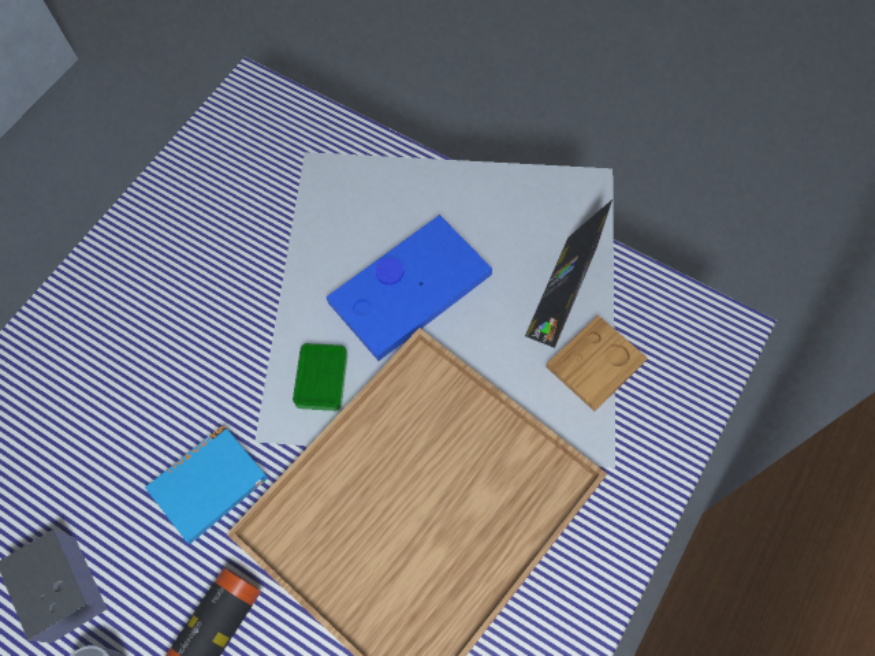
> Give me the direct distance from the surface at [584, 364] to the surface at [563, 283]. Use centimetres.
9
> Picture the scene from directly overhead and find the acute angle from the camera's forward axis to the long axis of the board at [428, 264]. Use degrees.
53
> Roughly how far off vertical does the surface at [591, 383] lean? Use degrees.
90
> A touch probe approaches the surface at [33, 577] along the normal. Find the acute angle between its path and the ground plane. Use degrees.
90
